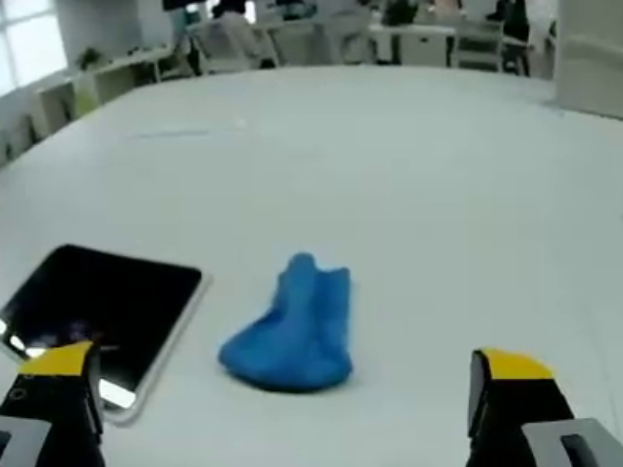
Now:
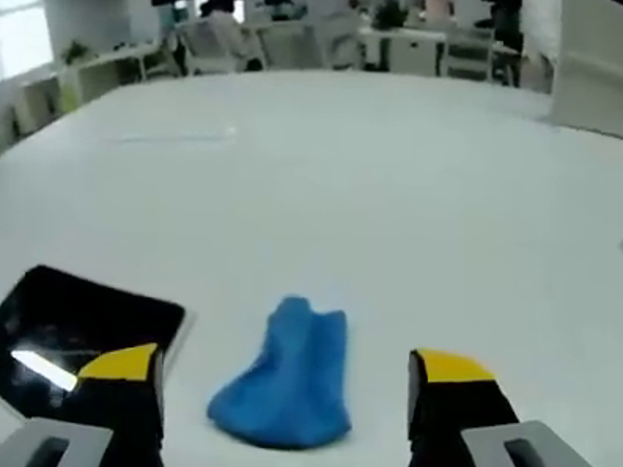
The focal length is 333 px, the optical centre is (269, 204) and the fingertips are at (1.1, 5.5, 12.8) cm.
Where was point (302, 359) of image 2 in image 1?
[308, 310]
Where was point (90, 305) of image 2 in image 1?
[113, 274]
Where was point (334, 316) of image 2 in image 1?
[338, 273]
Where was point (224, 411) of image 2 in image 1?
[234, 356]
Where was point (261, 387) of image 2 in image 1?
[270, 336]
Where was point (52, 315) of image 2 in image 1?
[78, 285]
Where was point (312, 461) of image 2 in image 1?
[316, 402]
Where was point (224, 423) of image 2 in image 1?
[234, 368]
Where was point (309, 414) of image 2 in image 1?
[314, 359]
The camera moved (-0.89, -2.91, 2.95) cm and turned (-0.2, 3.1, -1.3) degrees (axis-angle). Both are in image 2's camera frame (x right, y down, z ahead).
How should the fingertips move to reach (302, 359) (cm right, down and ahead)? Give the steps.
In image 1: (308, 310)
Lens distortion: too large to triangulate
Estimated depth ≈ 19.9 cm
Right of the camera ≈ 2.1 cm
Down from the camera ≈ 10.1 cm
From the fingertips = (right, down, depth) − fingertips = (2.1, 10.1, 19.9) − (1.1, 5.5, 12.8) = (1.0, 4.6, 7.1) cm
Between the fingers? no
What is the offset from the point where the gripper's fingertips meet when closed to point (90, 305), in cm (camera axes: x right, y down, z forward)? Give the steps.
In image 1: (113, 274)
Lens distortion: too large to triangulate
Estimated depth ≈ 27.4 cm
Right of the camera ≈ -17.1 cm
Down from the camera ≈ 9.7 cm
From the fingertips = (right, down, depth) − fingertips = (-17.1, 9.7, 27.4) − (1.1, 5.5, 12.8) = (-18.2, 4.2, 14.6) cm
Between the fingers? no
